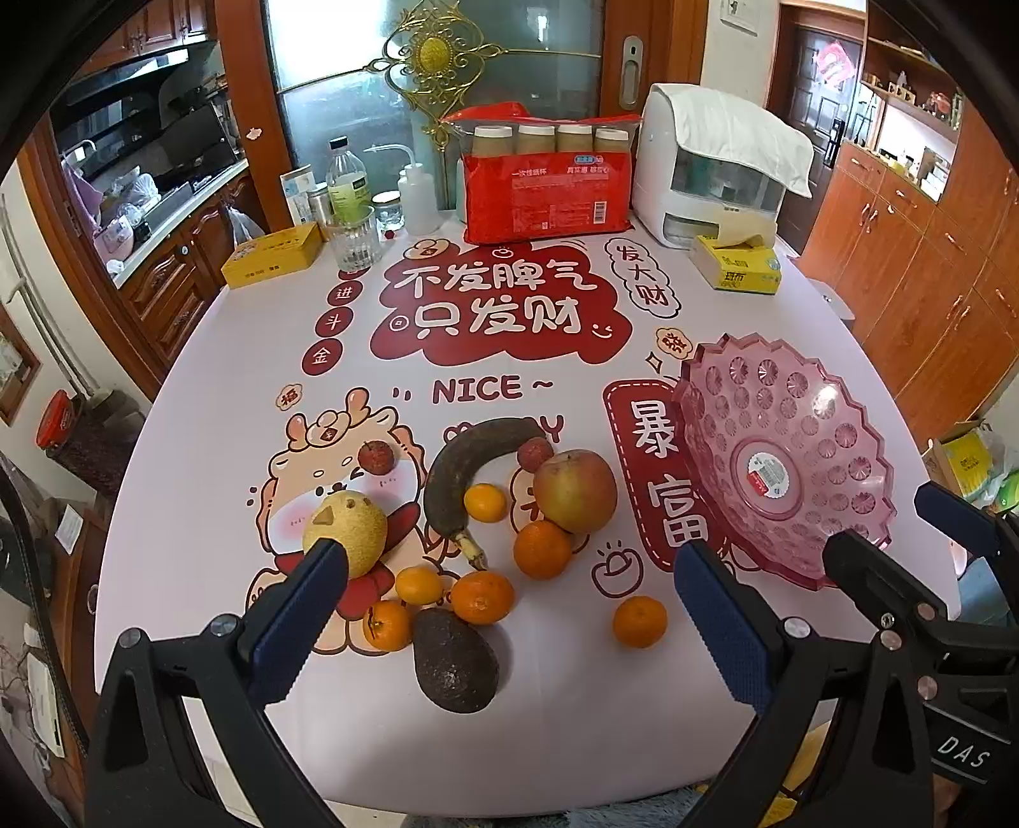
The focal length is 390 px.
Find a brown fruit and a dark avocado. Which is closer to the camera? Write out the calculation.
Brown fruit: at (574, 484), depth ≈ 27.7 cm
Dark avocado: at (454, 662), depth ≈ 21.8 cm
Depths: 21.8 < 27.7
Answer: dark avocado
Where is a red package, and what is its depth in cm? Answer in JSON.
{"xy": [546, 193], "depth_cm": 51.8}
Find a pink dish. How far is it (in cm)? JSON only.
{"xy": [787, 455], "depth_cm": 34.8}
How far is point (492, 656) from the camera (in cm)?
23.7
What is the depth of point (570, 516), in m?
0.279
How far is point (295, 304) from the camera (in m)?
0.511
